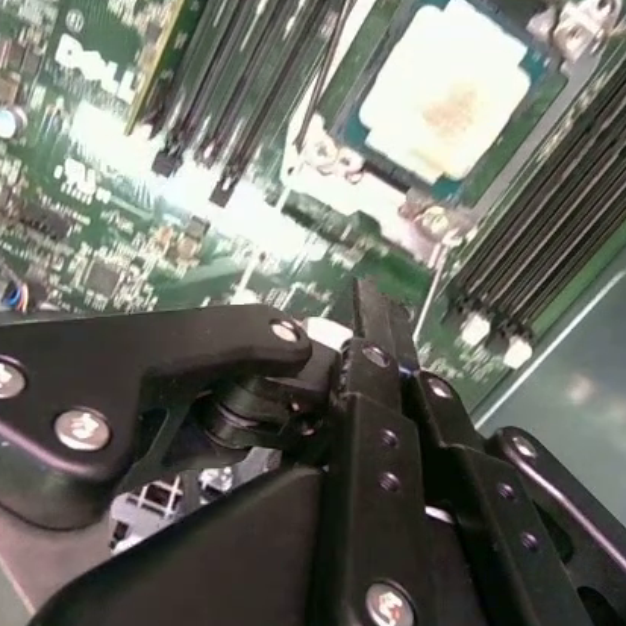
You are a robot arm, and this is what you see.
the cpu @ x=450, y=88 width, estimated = 4cm.
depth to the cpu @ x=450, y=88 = 19cm.
